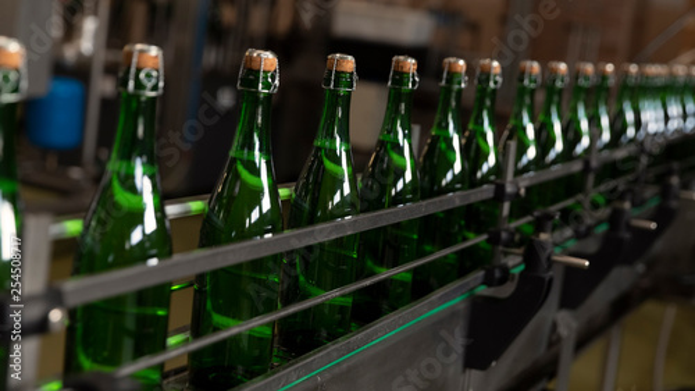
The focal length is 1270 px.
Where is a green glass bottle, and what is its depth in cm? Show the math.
Position in the image: (127, 234)
Endpoints: (113, 368), (143, 45)
Span in pixels = √((143 − 113)² + (368 − 45)²) = 324 px
Real span ≈ 28.5 cm
Depth = focal length × real span / span in pixels = 1270 × 28.5 / 324 = 111.7 cm
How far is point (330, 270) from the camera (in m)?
1.345
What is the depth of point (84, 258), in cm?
114.1
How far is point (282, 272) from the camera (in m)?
1.308
